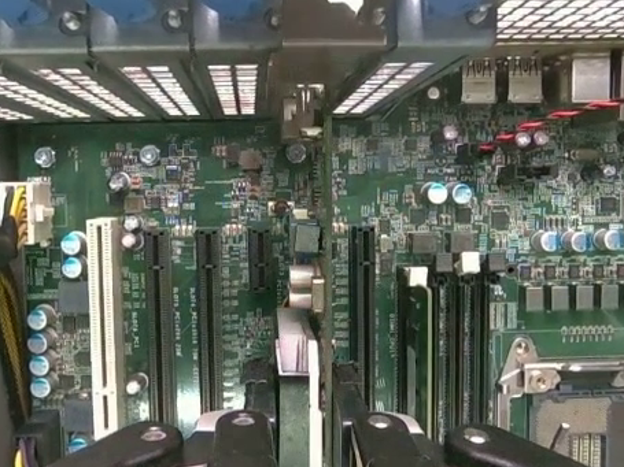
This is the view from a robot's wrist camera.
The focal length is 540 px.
Query: Camera-to-spot at pixel (x=613, y=110) range?
A) 546 millimeters
B) 898 millimeters
C) 332 millimeters
D) 202 millimeters
Result: D
Query: Camera-to-spot at pixel (x=453, y=111) range?
A) 31 millimeters
B) 59 millimeters
C) 222 millimeters
D) 115 millimeters
Result: C
Query: Camera-to-gpu located at (x=296, y=415) range?
A) 141 millimeters
B) 218 millimeters
Result: A
Query: Camera-to-spot at pixel (x=486, y=21) range?
A) 111 millimeters
B) 70 millimeters
C) 44 millimeters
Result: A
